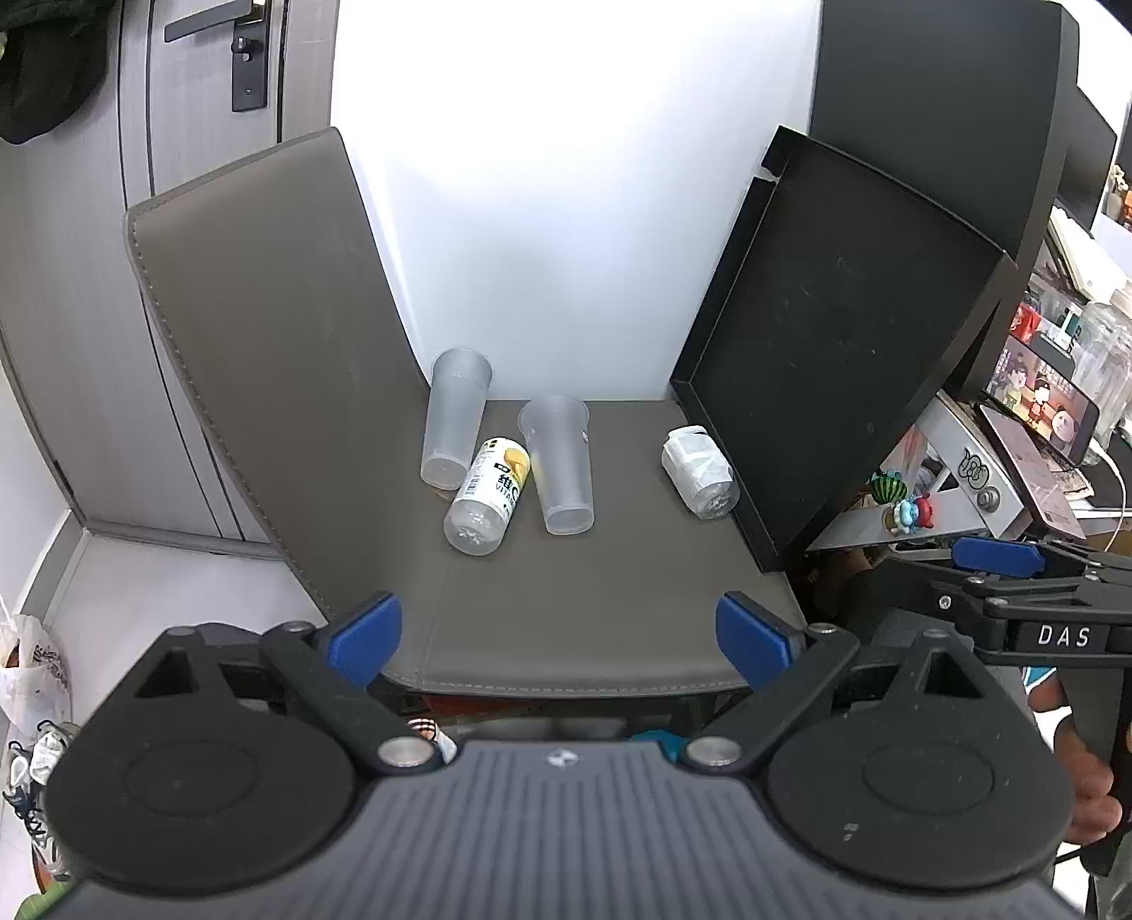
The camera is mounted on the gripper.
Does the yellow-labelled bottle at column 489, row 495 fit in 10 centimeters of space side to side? yes
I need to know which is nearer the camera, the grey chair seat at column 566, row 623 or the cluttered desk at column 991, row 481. the cluttered desk
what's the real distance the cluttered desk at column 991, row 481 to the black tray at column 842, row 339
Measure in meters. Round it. about 0.22 meters
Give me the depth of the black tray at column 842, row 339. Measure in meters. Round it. about 0.48 meters
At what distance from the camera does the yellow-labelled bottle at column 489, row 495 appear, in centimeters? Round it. about 53 centimeters
